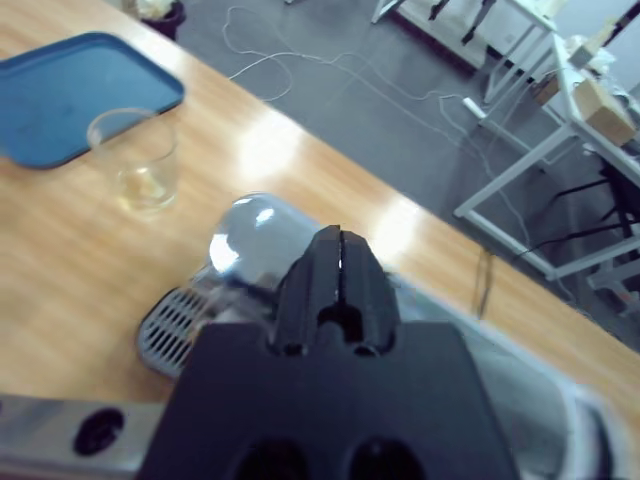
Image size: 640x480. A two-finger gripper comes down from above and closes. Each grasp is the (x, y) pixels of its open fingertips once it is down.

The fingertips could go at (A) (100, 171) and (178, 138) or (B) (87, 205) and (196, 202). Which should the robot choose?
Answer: A

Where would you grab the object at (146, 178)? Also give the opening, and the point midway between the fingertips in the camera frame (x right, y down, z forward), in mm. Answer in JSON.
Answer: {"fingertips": [[83, 154], [184, 153]], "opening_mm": 90, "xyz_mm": [-197, -103, 303]}

